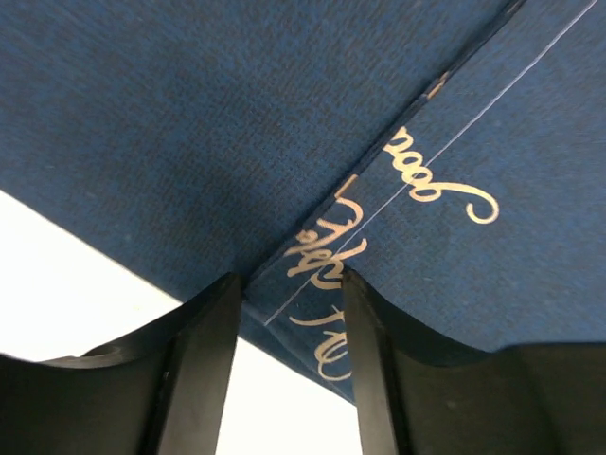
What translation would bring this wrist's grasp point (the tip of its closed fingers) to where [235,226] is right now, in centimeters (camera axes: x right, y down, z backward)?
(-2.2, -2.1, 0.3)

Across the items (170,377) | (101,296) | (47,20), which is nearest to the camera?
(170,377)

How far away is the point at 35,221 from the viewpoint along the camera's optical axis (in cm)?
14.4

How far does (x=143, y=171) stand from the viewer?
5.46 inches

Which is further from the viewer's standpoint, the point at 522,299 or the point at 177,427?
the point at 522,299

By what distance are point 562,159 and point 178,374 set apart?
0.152 meters

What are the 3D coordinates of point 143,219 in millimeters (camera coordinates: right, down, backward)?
(-63, -4, -145)

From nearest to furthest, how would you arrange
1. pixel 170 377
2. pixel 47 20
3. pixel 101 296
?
1. pixel 170 377
2. pixel 47 20
3. pixel 101 296

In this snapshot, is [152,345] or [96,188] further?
[96,188]

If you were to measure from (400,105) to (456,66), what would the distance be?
23 mm

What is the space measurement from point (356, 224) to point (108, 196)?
0.314 ft

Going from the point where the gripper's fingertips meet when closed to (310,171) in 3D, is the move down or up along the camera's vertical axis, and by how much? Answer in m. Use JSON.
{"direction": "up", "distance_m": 0.041}

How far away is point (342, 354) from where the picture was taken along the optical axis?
168mm

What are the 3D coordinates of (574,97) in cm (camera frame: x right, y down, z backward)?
(9.8, -4.8, -13.5)

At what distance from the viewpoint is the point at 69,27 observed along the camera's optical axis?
123mm

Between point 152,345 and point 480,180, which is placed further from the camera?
point 480,180

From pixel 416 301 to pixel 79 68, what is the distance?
0.155m

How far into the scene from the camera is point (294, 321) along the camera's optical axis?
16.1 cm

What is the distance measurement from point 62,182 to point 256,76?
0.083 m

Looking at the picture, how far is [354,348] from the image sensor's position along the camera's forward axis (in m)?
0.112

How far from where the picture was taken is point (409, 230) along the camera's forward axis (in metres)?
0.150

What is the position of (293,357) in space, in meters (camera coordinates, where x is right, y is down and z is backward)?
(-0.005, 0.057, -0.168)

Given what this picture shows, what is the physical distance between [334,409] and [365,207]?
0.102 meters

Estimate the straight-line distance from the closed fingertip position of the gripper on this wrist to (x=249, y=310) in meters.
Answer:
0.025

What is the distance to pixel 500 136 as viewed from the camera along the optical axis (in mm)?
138

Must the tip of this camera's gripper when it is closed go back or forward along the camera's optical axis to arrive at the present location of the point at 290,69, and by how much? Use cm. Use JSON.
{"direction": "back", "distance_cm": 2.0}

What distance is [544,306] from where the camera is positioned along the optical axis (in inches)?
6.41
